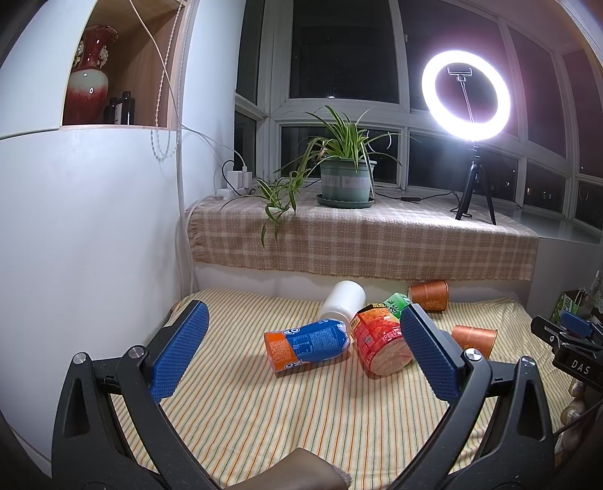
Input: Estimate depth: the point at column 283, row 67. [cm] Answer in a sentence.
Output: Relative to the camera, the point at column 283, row 67 sits at a depth of 98.8 cm.
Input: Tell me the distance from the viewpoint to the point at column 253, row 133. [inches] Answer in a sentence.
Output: Seen from the camera, the point at column 253, row 133 lies at a depth of 42.4 in.
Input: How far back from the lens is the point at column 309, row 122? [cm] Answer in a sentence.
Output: The camera sees the point at column 309, row 122 at a depth of 107.6 cm.
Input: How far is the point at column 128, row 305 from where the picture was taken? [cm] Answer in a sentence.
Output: From the viewpoint of this photo, the point at column 128, row 305 is 34.3 cm away.
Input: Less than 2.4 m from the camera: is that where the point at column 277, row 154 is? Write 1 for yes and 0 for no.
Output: 1
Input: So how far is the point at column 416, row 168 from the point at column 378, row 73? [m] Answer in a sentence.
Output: The direct distance between the point at column 416, row 168 and the point at column 378, row 73 works out to 0.557 m.
